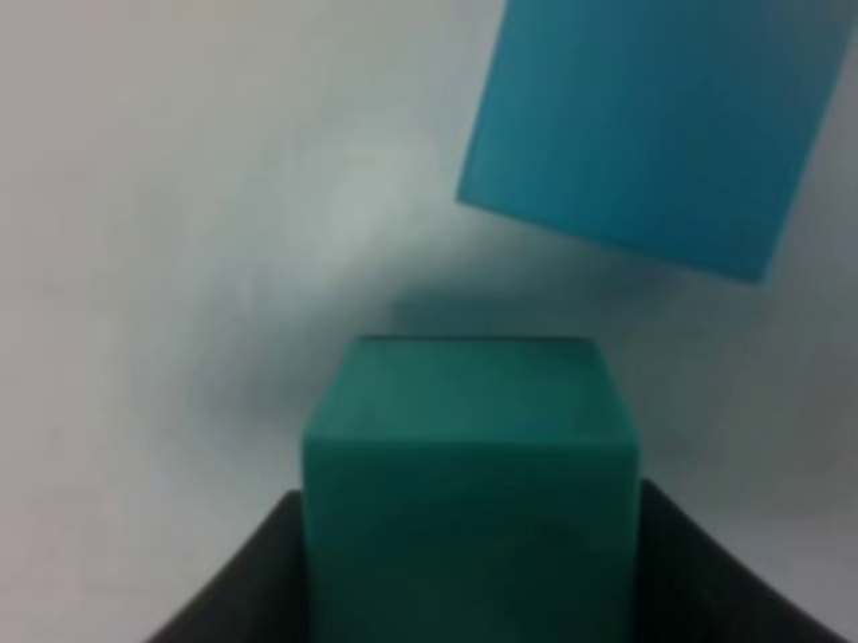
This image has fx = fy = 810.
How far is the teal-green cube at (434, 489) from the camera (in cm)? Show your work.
True size: about 4.6 cm
Endpoints: (303, 489), (640, 489)
Size in the image = 640 - 303 = 337 px
Distance = focal length * true size / size in the image = 810 * 4.6 / 337 = 11.1 cm
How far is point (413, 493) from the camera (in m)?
0.109
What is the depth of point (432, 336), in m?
0.152
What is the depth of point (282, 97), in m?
0.147
